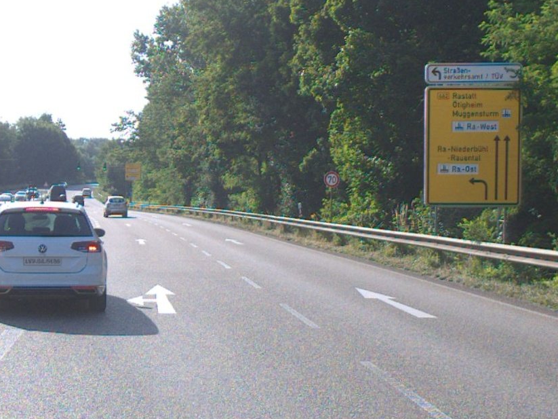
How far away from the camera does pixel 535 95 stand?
32.9m

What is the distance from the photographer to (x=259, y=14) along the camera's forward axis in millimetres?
59639

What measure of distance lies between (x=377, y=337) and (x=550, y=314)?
413cm

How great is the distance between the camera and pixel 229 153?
73.2 metres

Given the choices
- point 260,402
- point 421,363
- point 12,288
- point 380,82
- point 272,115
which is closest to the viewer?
point 260,402

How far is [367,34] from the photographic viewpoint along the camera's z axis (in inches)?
1545

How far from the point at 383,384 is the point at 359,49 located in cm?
3060

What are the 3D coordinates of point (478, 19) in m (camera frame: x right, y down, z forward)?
(6.94, -6.37, 39.58)

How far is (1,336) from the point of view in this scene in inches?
469

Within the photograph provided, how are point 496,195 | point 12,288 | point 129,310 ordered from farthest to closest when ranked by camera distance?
point 496,195 > point 129,310 > point 12,288

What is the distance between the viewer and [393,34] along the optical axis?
142ft

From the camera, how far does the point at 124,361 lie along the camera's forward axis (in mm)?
10314

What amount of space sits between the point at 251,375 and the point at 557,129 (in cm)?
2214

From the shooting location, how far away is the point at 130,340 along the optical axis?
11844mm

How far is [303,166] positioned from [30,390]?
135 ft

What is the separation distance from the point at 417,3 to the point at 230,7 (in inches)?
884

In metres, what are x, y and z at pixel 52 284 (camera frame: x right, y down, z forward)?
(-2.76, 0.88, 13.19)

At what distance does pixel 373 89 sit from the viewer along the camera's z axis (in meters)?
39.3

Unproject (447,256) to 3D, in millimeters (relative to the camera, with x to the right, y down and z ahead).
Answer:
(3908, 1047, 26372)

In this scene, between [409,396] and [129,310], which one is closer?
[409,396]

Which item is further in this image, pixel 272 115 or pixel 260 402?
pixel 272 115

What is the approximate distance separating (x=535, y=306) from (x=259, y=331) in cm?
580

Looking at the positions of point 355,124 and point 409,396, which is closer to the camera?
point 409,396
